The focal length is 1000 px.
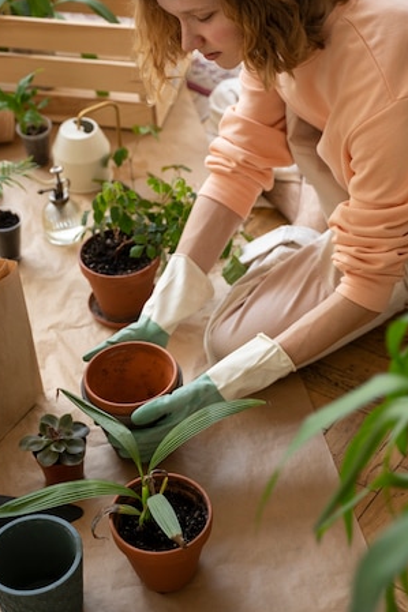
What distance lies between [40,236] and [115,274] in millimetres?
338

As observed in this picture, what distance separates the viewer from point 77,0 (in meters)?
2.36

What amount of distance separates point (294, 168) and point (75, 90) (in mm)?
641

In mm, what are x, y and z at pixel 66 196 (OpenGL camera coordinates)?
(-283, 224, -2053)

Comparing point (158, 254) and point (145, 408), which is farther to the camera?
point (158, 254)

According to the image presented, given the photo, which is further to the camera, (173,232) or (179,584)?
(173,232)

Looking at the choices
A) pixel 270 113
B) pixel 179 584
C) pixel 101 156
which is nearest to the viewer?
pixel 179 584

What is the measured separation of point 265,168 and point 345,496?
1211mm

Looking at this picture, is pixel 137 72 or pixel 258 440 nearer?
pixel 258 440

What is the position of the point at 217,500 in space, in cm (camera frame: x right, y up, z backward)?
(2, -32, -168)

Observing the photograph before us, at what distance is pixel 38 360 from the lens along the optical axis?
1.94m

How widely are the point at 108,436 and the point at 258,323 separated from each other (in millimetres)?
376

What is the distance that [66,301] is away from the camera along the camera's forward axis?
2.05 m

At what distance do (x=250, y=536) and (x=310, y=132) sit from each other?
0.74 meters

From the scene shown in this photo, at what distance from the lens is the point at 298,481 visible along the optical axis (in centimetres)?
171

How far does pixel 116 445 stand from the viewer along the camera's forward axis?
166cm

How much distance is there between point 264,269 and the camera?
1.96 metres

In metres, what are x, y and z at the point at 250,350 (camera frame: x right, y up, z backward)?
(0.08, -0.08, -1.72)

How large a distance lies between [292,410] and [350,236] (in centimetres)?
36

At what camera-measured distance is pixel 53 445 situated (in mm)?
1606

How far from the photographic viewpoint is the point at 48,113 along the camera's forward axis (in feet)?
8.14

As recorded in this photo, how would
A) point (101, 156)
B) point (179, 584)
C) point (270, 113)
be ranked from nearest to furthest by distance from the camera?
1. point (179, 584)
2. point (270, 113)
3. point (101, 156)

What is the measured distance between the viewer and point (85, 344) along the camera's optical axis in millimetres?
1967
